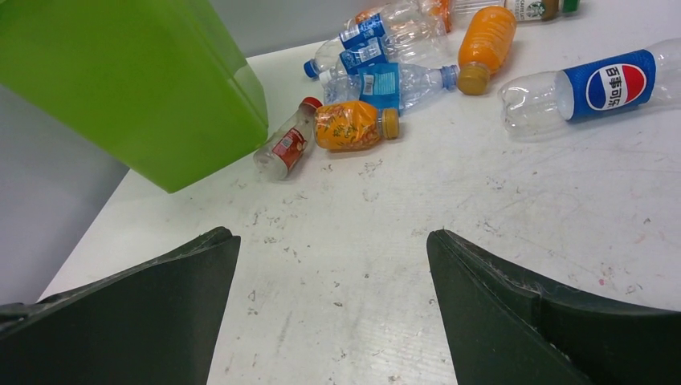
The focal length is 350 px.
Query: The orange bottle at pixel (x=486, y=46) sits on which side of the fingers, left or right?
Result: right
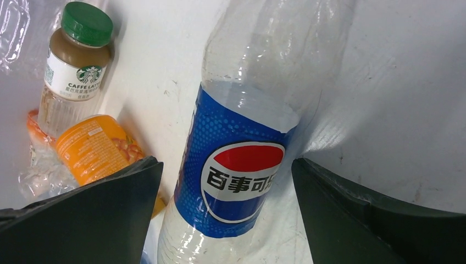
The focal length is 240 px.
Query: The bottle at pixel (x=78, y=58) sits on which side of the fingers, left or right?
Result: left
